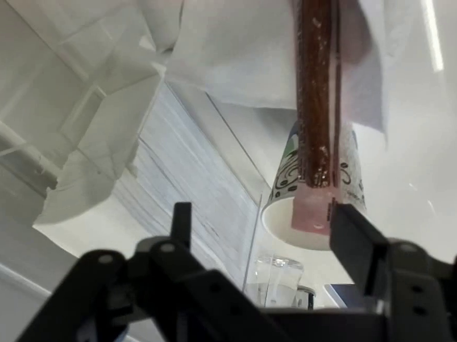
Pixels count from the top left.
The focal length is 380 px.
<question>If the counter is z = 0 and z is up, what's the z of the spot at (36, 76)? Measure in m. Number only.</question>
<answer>0.044</answer>
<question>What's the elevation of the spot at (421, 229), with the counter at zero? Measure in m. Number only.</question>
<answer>0.000</answer>
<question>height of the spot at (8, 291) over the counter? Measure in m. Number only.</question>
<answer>0.218</answer>
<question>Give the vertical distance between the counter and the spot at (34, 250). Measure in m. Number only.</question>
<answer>0.177</answer>
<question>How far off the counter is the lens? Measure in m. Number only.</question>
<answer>0.290</answer>
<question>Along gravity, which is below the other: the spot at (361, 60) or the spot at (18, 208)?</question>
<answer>spot at (361, 60)</answer>
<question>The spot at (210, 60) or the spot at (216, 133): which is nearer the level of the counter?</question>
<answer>spot at (216, 133)</answer>
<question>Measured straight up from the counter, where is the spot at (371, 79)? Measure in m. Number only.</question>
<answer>0.110</answer>
